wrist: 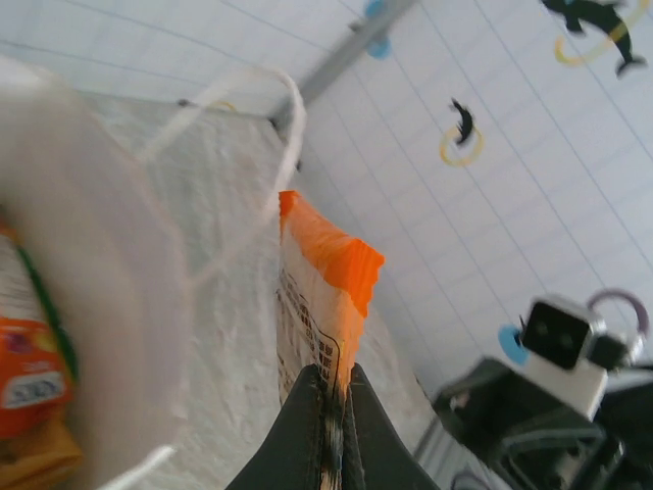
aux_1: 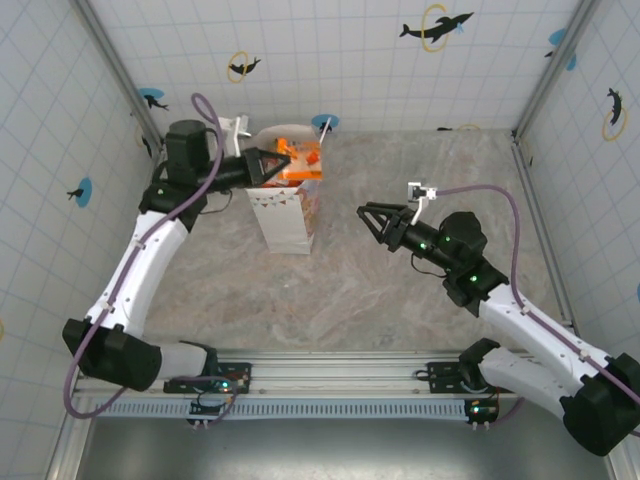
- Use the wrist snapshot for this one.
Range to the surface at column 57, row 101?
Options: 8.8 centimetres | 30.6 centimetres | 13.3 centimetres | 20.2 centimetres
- 20.2 centimetres
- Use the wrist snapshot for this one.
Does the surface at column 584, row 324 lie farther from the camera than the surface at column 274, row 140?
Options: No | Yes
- No
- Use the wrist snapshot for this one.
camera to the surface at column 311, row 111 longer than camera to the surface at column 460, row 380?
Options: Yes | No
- Yes
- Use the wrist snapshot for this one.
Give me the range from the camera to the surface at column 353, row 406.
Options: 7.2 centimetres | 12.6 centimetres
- 7.2 centimetres
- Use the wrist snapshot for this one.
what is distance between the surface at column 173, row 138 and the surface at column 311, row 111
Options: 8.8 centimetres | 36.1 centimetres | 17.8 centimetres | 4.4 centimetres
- 36.1 centimetres
